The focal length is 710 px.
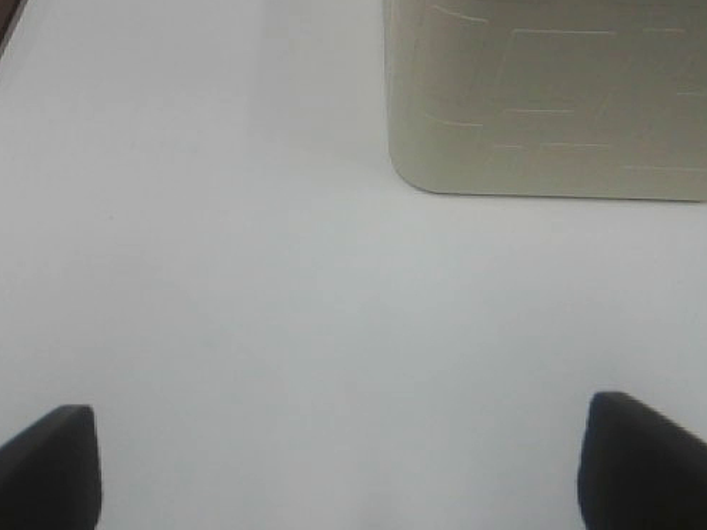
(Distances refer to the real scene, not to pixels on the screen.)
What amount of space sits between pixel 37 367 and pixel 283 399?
12.3 cm

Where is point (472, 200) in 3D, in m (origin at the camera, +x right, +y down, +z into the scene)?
(0.071, -0.038, 0.428)

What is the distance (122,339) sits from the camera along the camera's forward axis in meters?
0.365

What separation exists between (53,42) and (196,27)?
9.6 centimetres

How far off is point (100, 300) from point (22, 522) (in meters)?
0.300

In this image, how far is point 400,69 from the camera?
0.366 metres

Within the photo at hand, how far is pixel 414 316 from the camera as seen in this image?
382 millimetres

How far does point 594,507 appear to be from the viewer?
117 mm

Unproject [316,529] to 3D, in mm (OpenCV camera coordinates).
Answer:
(-17, 118, 319)

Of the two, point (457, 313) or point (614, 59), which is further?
point (457, 313)

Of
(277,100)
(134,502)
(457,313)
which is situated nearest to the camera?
(134,502)

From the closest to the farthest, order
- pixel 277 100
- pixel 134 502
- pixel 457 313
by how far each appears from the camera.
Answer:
pixel 134 502
pixel 457 313
pixel 277 100

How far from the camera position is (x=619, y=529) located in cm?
10.9

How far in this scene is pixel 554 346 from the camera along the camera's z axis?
1.236 feet

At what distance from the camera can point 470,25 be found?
1.019 feet

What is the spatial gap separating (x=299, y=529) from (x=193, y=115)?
265 mm

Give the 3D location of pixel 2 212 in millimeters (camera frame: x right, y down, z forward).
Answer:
(-200, -30, 405)

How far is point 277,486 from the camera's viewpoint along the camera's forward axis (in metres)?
0.329

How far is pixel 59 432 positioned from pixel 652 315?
0.352 m

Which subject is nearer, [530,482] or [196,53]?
[530,482]

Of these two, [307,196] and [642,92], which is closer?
[642,92]

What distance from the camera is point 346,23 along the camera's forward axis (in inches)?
20.17

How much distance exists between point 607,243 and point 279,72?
237 millimetres
